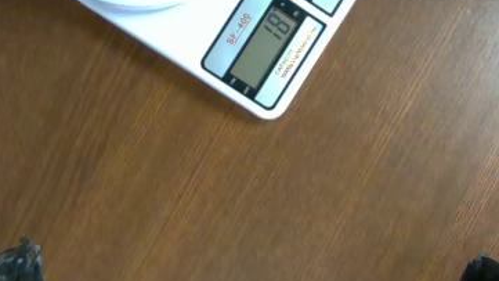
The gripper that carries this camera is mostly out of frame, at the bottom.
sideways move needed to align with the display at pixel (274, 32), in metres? Looks like 0.011 m to the right.
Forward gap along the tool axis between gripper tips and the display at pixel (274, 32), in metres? Close to 0.215 m.
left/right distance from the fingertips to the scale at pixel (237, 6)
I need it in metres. About 0.013 m to the left, I think.
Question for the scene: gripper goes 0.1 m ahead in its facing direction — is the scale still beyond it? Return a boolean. true
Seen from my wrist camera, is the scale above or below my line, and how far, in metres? Go 0.010 m up.
